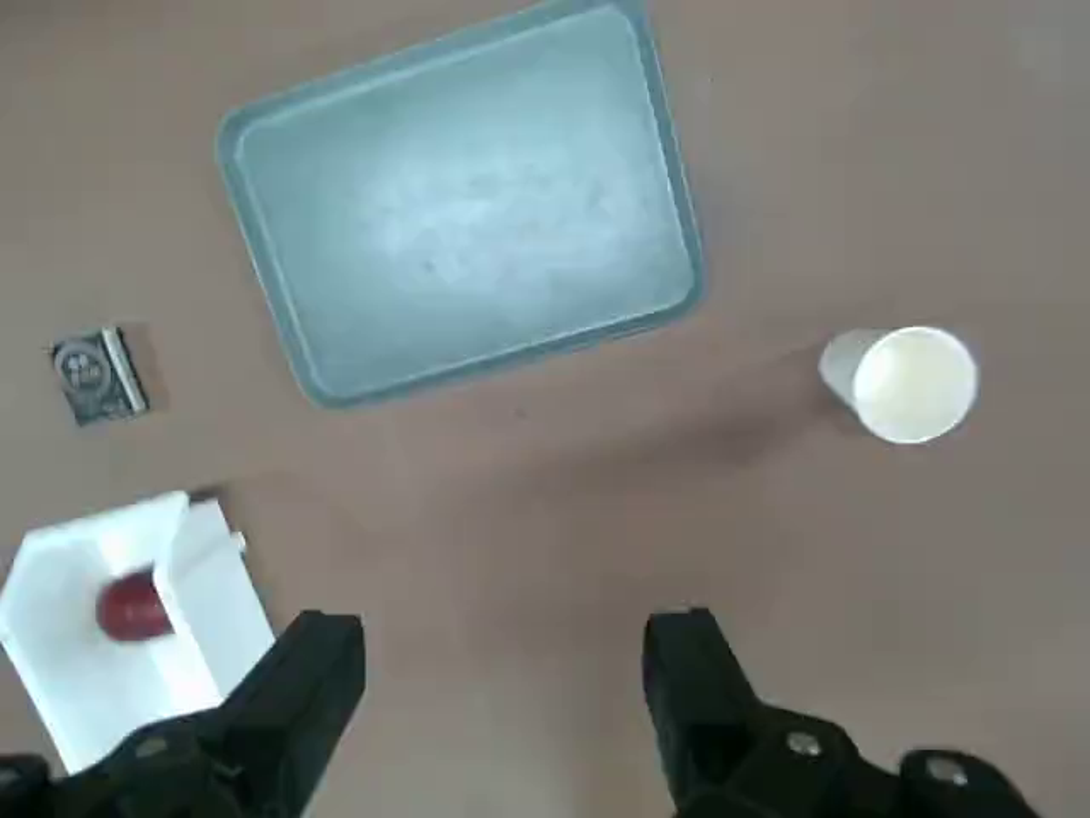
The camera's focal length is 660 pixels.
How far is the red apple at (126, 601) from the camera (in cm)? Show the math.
True size: about 5.4 cm
Edge pixels: (119, 580), (139, 640)
Size in the image = sqrt((139 - 119)^2 + (640 - 580)^2) = 63 px
Distance from the camera = focal length * true size / size in the image = 660 * 5.4 / 63 = 56.6 cm
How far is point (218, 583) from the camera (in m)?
0.560
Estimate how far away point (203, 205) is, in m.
0.541
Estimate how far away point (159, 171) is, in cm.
53.7
